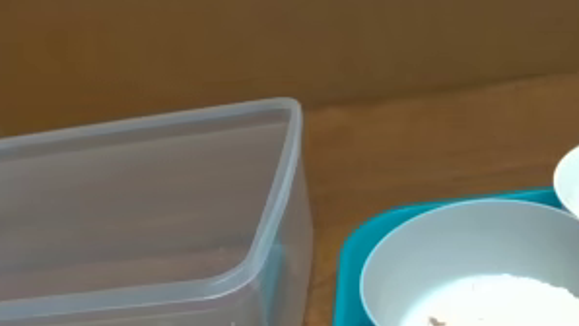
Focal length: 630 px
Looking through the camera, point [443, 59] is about 59.9 cm away.
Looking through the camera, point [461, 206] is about 34.2 cm away.
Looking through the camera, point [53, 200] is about 45.8 cm away.
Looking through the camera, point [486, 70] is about 59.8 cm away.
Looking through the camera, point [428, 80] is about 61.2 cm away.
